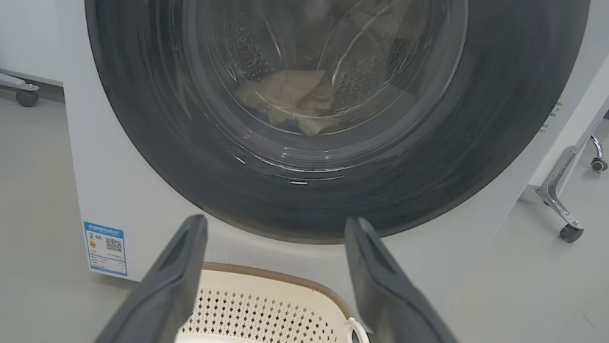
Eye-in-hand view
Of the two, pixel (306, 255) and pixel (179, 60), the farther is pixel (306, 255).
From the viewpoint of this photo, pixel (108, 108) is 427 mm away.
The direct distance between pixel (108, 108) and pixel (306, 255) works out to 336 mm.
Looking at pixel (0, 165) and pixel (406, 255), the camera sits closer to pixel (406, 255).
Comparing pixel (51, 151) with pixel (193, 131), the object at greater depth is pixel (51, 151).
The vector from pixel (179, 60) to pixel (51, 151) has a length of 733 mm.
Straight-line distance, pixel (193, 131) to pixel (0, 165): 724 mm.
